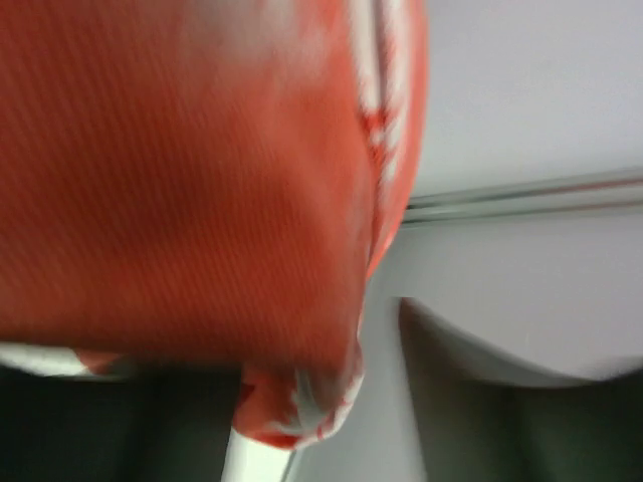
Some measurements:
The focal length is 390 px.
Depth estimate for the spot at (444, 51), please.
About 0.345 m.
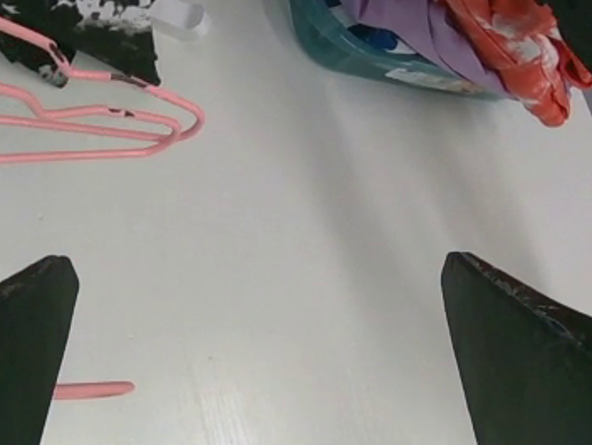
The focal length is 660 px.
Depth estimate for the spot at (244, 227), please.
About 0.593 m.
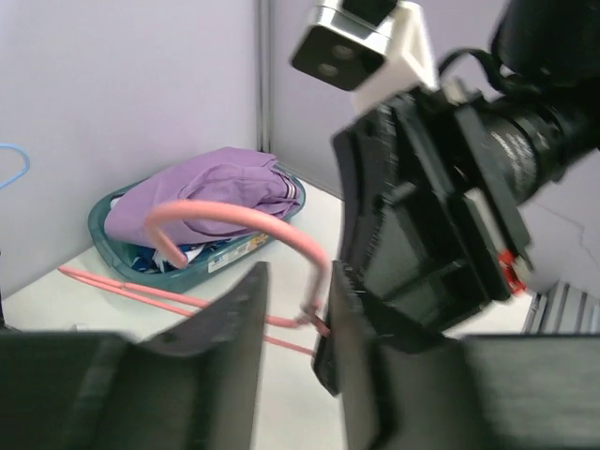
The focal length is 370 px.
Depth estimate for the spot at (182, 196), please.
About 0.512 m.
